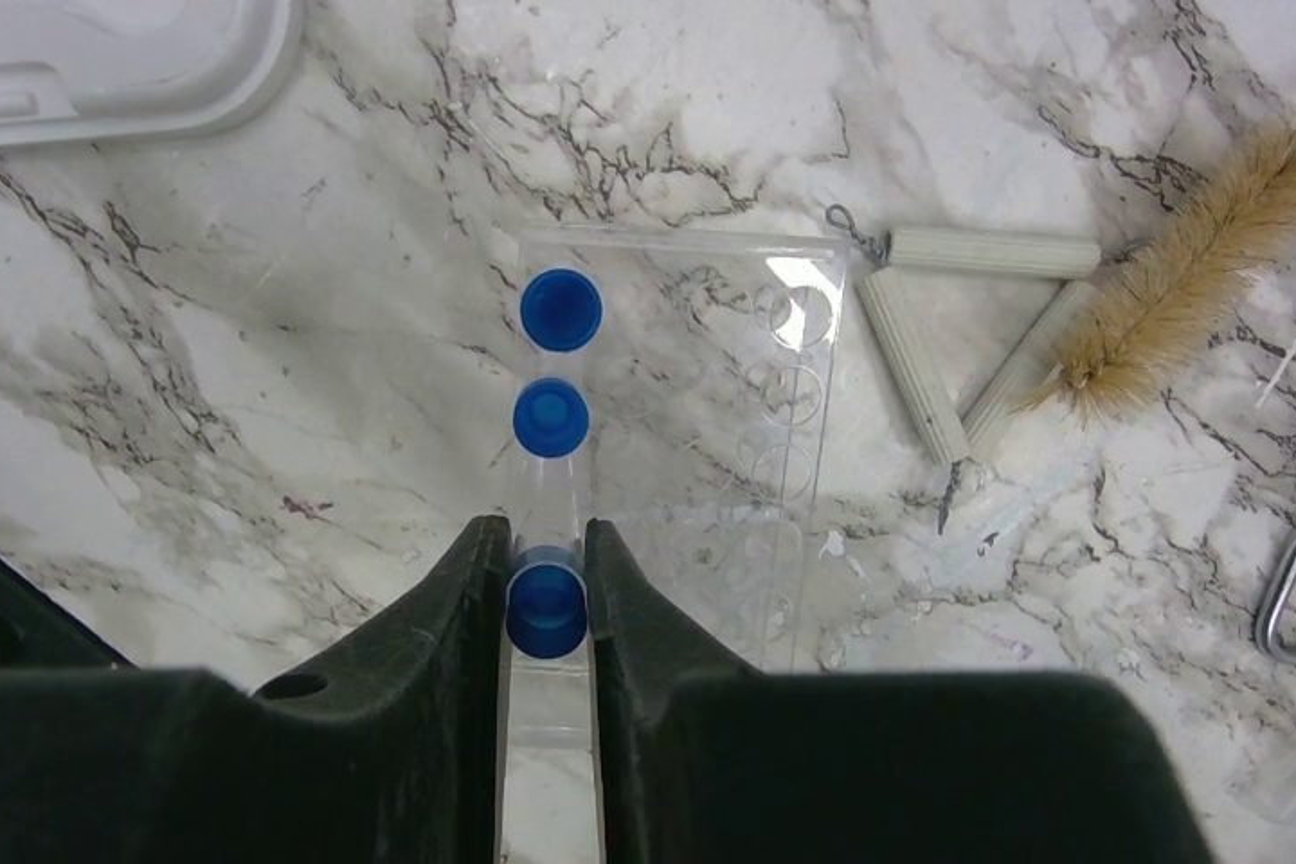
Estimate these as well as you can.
What would you say the width of the blue cap at [558, 305] is? approximately 1.3 centimetres
